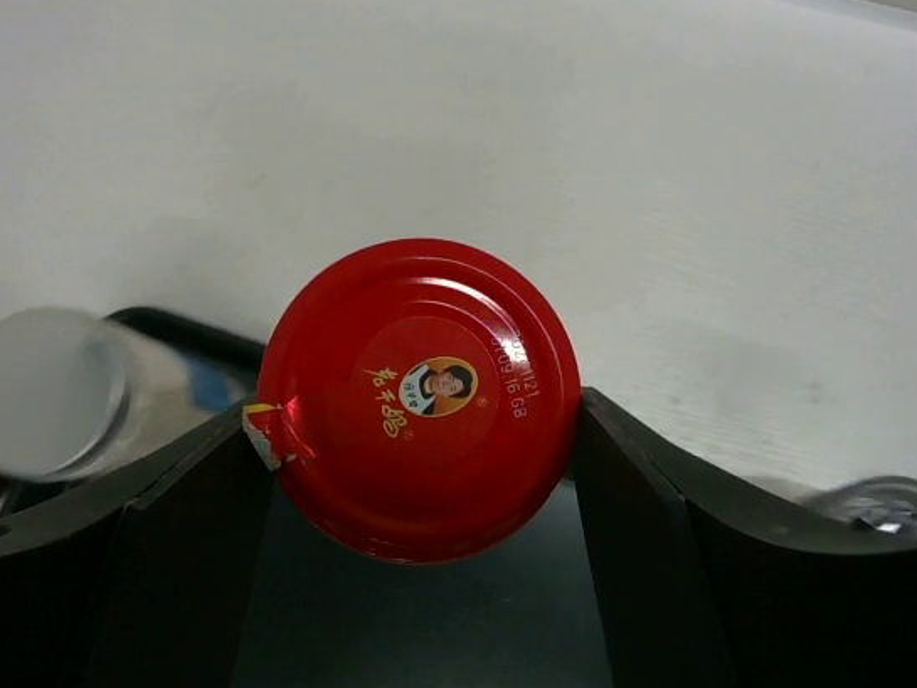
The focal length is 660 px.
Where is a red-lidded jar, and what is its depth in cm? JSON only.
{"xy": [421, 382], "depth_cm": 13.4}
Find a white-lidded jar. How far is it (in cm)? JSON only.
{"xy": [66, 394], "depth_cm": 22.3}
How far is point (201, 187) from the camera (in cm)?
40.4
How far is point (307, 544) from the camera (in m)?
0.352
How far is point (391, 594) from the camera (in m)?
0.345
